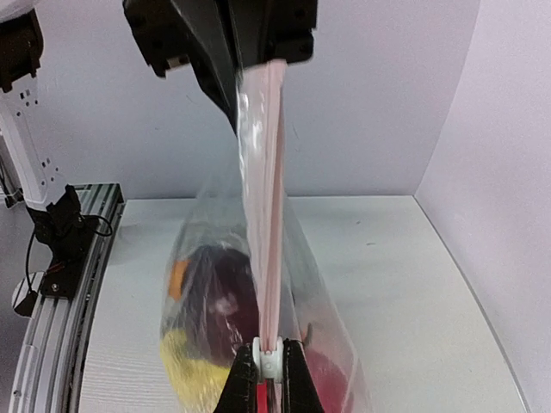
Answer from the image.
1. How much distance separates the camera from pixel (335, 323), in cm?
43.4 cm
2. Checking: how far is the pink zip strip at (269, 216) from the small white slider at (269, 360), in cm?
4.5 cm
3. depth of the pink zip strip at (269, 216)
Give it in cm.
8.7 cm
4. Compare the small white slider at (269, 360) with pixel (121, 308): which one is closer to the camera?
the small white slider at (269, 360)
5. Give the 3D distance separating pixel (439, 348) and pixel (459, 58). Give it in cm.
58.0 cm
6. Distance between pixel (335, 323) and pixel (433, 392) please
Give it in cm.
20.2 cm
